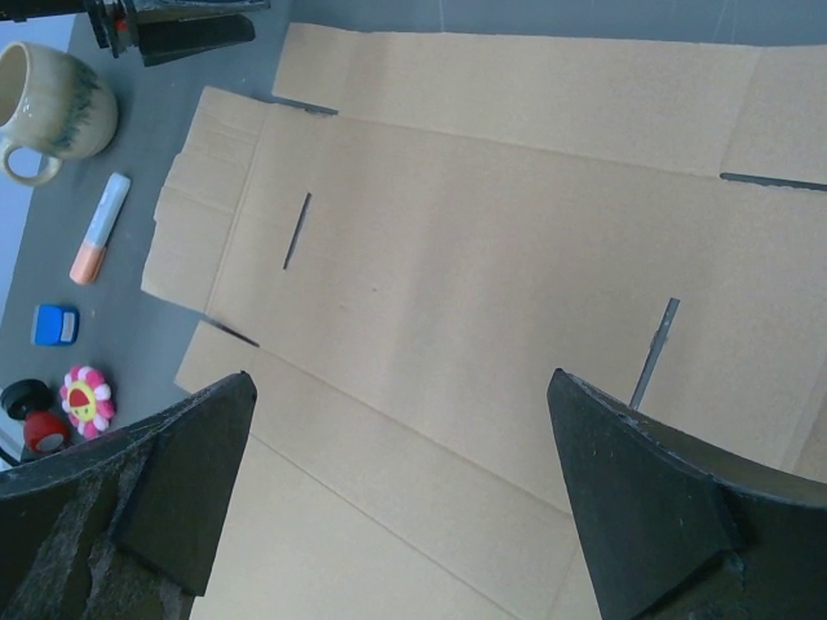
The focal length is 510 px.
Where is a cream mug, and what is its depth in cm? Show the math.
Position in the image: (58, 109)
Edges: (58, 52), (58, 171)
Size in pixels = 171 - 52 = 119 px
Actual size ≈ 12.0 cm
Depth = focal length · actual size / size in pixels = 510 · 12.0 / 119 = 51.4 cm
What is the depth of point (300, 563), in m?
0.338
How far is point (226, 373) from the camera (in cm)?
39.7
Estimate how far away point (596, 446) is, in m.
0.114
